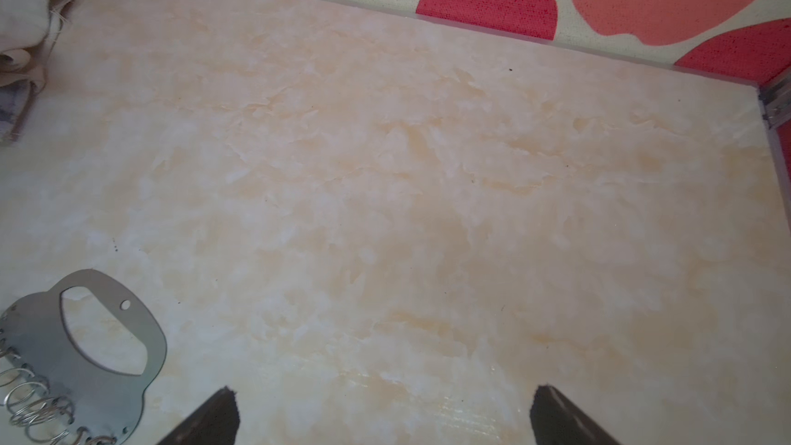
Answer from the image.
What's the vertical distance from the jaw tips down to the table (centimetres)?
roughly 15 cm
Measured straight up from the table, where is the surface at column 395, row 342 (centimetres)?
roughly 0 cm
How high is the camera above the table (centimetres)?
roughly 26 cm
